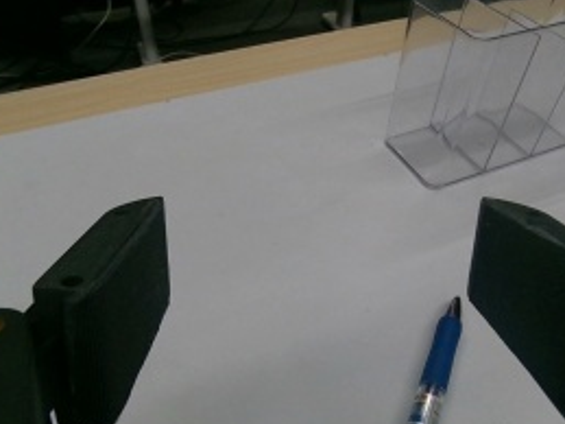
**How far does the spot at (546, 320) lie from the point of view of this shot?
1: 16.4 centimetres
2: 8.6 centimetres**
2

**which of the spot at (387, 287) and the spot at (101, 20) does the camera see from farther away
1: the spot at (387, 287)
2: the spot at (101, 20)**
2

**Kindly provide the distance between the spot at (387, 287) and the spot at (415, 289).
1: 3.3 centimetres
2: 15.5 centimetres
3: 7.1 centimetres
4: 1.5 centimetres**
4

